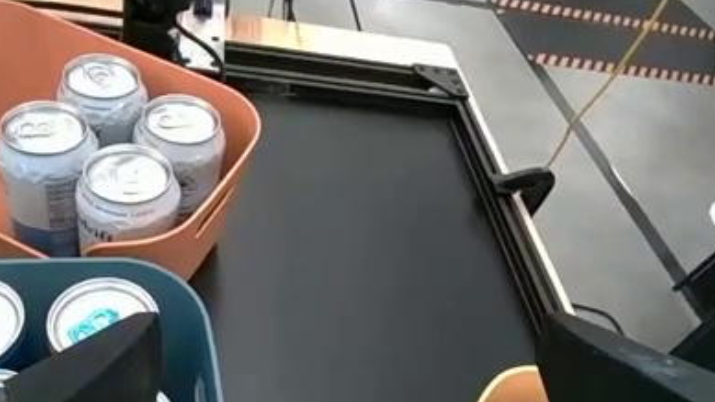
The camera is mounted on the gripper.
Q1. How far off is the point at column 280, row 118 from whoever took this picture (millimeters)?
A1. The point at column 280, row 118 sits about 654 millimeters away.

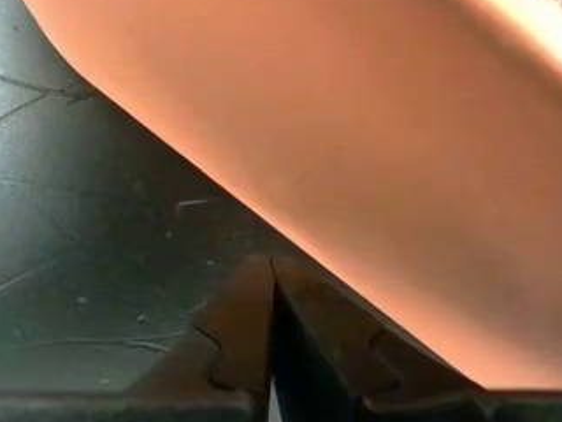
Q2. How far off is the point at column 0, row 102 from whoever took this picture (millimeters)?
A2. The point at column 0, row 102 sits about 128 millimeters away.

